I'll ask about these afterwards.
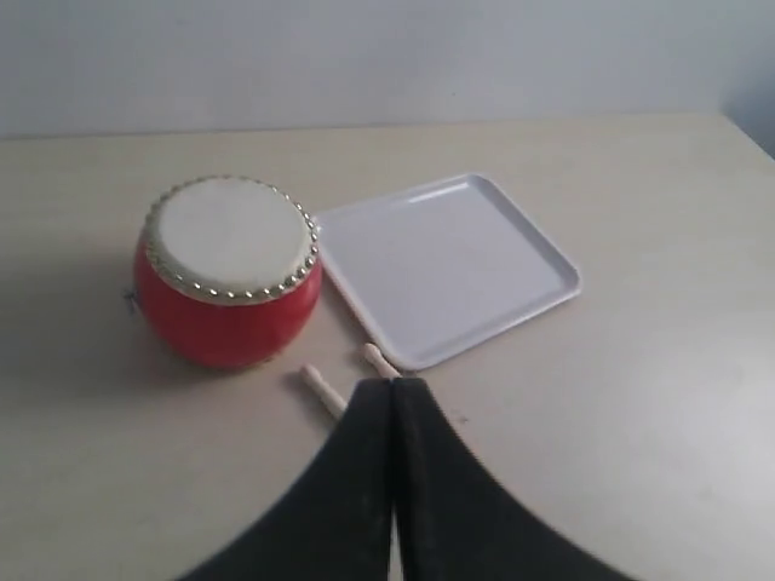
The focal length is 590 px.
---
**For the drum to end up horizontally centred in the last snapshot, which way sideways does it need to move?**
right

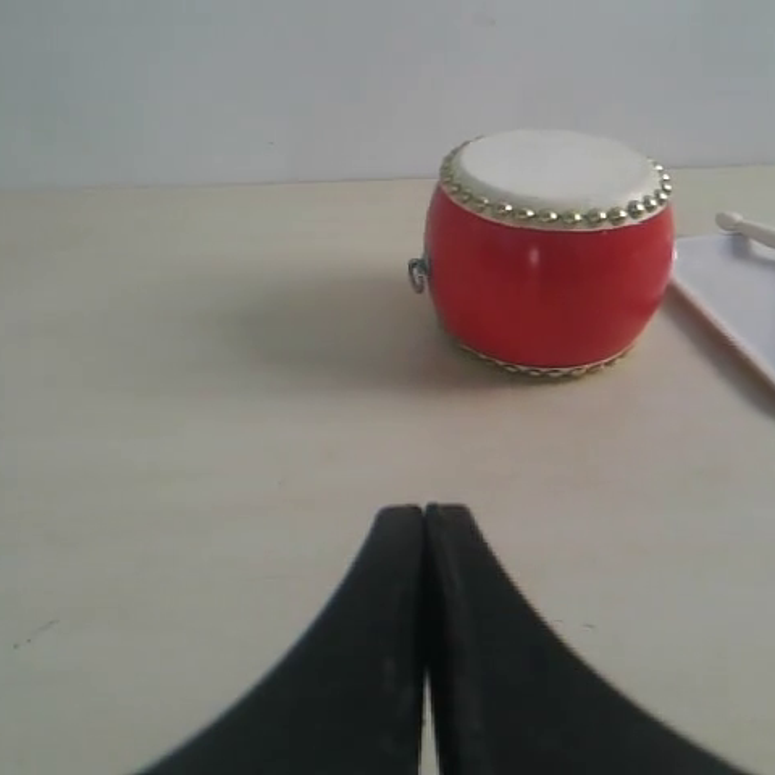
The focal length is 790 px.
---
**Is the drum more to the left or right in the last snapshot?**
right

